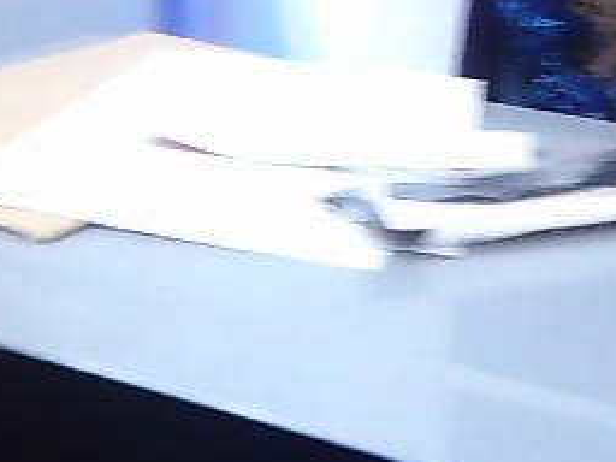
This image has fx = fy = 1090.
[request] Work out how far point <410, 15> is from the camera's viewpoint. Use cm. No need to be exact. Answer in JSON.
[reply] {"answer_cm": 84}
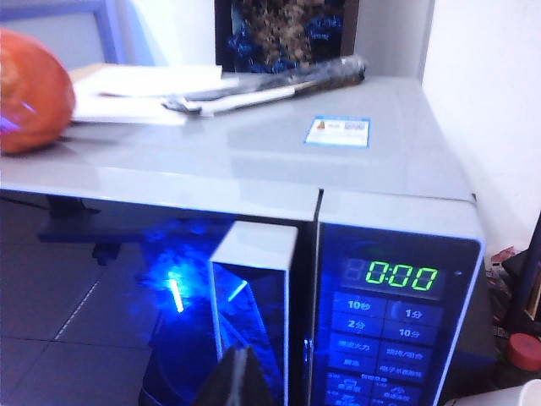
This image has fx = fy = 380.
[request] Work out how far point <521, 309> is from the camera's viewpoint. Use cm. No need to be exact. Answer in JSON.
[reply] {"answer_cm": 41}
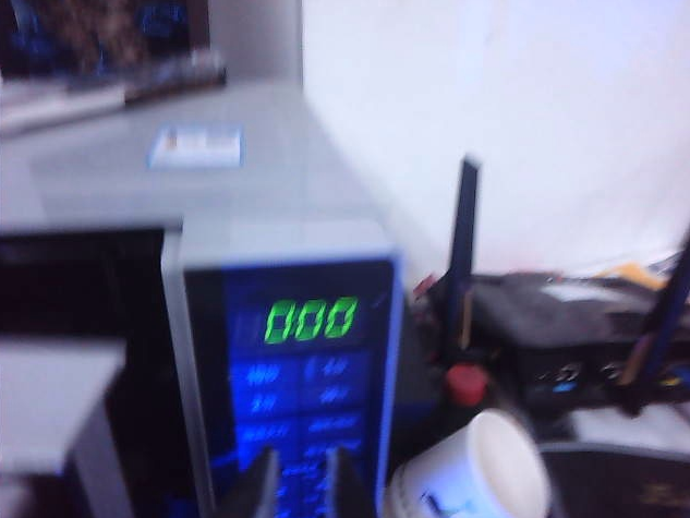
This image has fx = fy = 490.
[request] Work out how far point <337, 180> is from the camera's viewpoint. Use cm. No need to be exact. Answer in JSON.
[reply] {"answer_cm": 23}
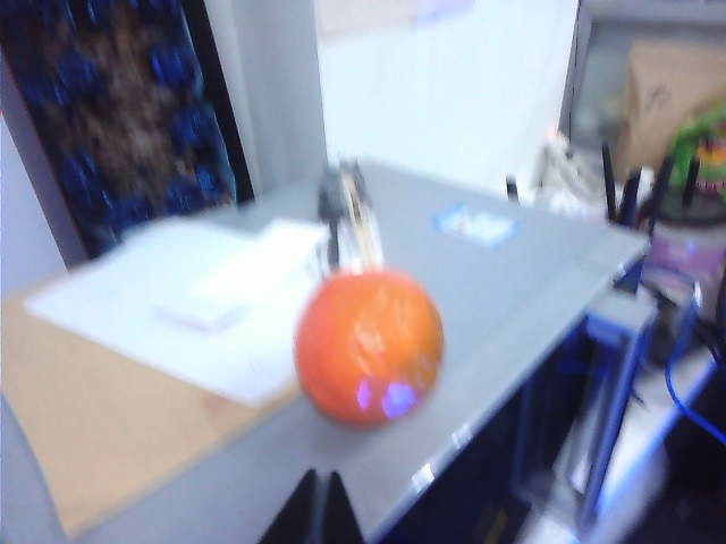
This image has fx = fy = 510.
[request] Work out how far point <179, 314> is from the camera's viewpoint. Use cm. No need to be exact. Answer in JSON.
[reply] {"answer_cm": 34}
